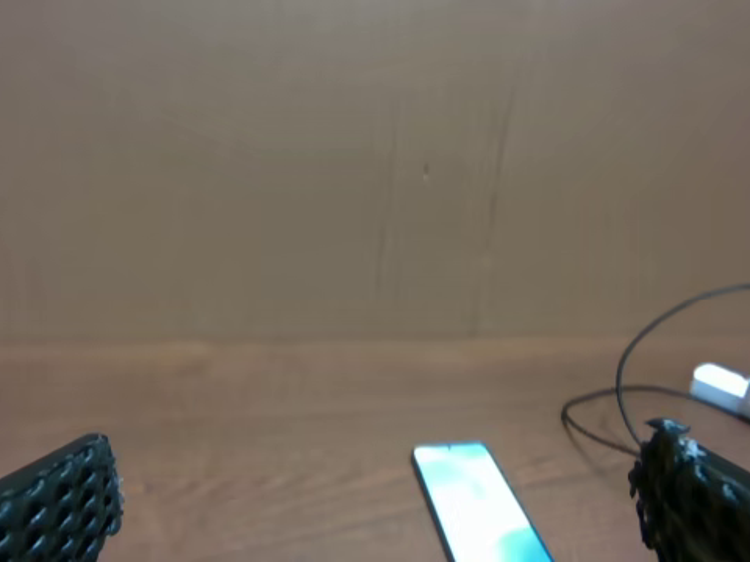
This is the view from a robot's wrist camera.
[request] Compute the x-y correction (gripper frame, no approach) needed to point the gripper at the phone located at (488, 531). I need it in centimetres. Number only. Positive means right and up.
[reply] [9.9, -27.8]
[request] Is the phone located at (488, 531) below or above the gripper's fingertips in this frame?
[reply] below
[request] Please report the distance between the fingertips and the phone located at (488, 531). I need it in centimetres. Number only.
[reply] 35.6
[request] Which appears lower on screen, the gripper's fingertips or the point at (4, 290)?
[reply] the gripper's fingertips
